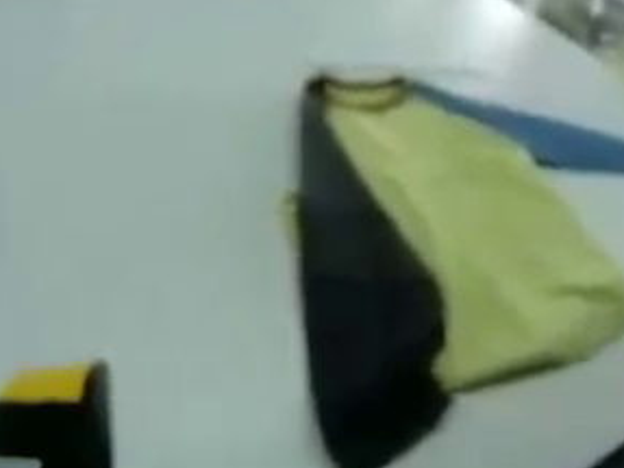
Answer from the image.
Input: checking depth order, pixel x=579, y=453 or pixel x=307, y=70 nearer the camera?
Output: Pixel x=579, y=453.
Input: Tell which is farther away: pixel x=72, y=292 or pixel x=522, y=212.
Output: Pixel x=522, y=212.
Input: Are the camera and pixel x=261, y=62 more than 25 cm apart? Write 1 for yes and 0 for no.
Output: 1
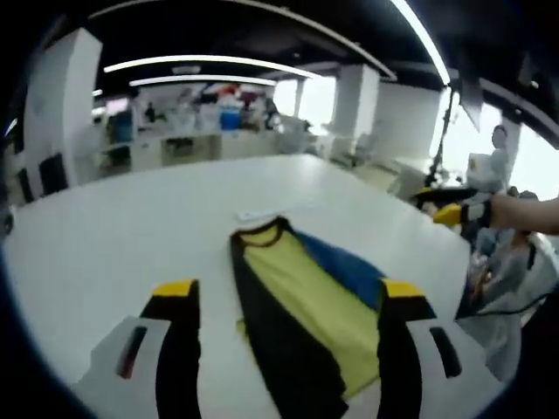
Input: checking depth order, pixel x=438, y=174 or pixel x=138, y=228 nearer the camera?
Output: Pixel x=138, y=228.
Input: Tell which is farther away: pixel x=376, y=292 or pixel x=240, y=53.
Output: Pixel x=240, y=53.
Input: Are the camera and pixel x=132, y=184 more than 100 cm apart? Write 1 for yes and 0 for no.
Output: 0
